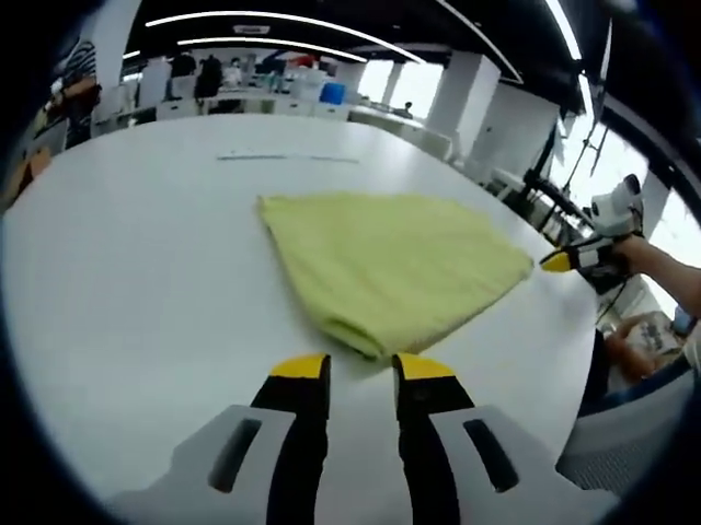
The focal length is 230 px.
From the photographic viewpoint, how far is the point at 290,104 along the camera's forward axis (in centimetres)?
178.6

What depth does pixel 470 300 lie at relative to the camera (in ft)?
0.698

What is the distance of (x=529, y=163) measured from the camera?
3.073 metres

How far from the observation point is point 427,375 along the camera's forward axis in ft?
0.280

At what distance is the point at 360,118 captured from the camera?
8.137 ft

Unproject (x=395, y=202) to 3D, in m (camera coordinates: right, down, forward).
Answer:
(0.052, -0.082, 0.334)

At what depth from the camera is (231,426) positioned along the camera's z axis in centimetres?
4.9

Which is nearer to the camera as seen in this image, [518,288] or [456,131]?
[518,288]

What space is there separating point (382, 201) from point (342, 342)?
22.8 centimetres

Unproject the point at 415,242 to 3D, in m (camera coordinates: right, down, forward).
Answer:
(0.064, -0.019, 0.266)

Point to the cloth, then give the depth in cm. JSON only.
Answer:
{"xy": [389, 268], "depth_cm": 21.8}

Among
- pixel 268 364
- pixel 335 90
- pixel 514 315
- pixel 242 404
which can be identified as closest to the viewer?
pixel 242 404

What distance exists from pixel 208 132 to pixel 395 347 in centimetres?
63.5

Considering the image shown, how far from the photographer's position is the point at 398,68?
426.6cm

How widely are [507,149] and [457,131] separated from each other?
1.161 metres

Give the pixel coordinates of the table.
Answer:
(142,273)

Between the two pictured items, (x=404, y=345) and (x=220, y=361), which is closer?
(x=220, y=361)

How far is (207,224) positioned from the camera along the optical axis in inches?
7.80

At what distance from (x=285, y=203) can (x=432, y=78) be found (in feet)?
17.753
